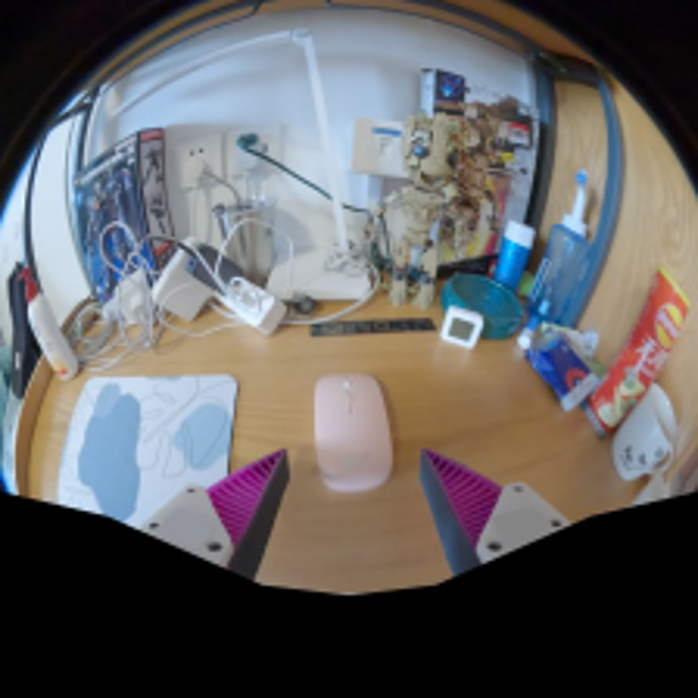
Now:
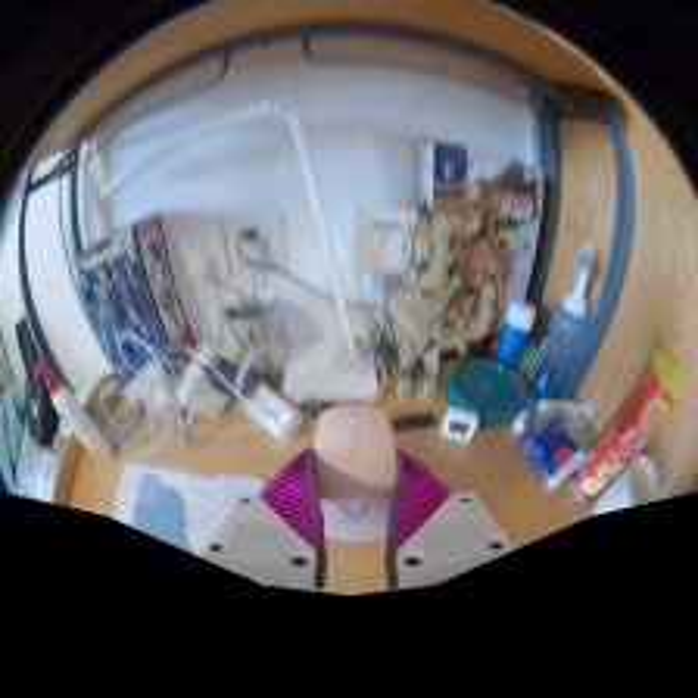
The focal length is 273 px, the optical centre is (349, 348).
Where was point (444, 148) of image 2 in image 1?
[443, 74]
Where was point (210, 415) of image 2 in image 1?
[184, 318]
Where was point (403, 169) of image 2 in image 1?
[404, 94]
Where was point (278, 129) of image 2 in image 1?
[290, 56]
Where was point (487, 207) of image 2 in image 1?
[484, 127]
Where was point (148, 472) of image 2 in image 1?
[109, 382]
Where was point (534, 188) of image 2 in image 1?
[530, 122]
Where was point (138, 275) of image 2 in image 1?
[134, 177]
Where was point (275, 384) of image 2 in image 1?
[259, 283]
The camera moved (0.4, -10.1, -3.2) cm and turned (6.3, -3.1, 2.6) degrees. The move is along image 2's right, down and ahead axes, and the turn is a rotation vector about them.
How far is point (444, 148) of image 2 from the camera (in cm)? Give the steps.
Same point in image 1: (443, 74)
Lens distortion: too large to triangulate
Estimated depth ≈ 25.7 cm
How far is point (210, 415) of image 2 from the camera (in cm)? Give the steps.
Same point in image 1: (184, 318)
Lens distortion: too large to triangulate
Estimated depth ≈ 37.5 cm
